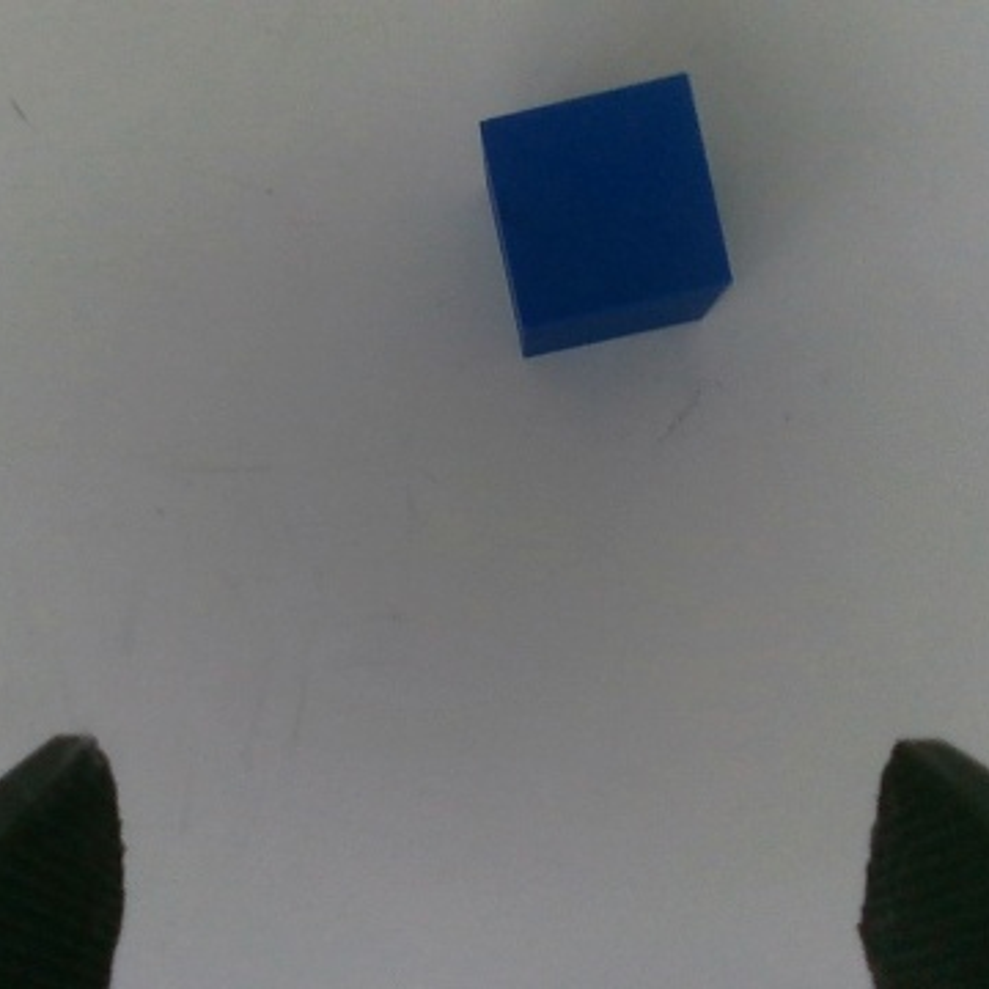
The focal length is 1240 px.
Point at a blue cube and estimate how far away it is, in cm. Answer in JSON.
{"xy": [603, 196], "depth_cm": 28.4}
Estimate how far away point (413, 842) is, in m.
0.328
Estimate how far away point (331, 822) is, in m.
0.330
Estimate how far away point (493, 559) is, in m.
0.330
